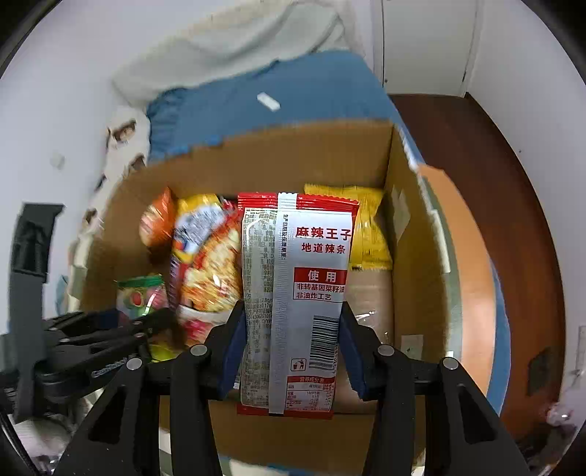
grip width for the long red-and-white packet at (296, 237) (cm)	4.6
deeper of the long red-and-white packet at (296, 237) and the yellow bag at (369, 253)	yellow bag
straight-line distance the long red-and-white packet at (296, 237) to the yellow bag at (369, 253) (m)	0.118
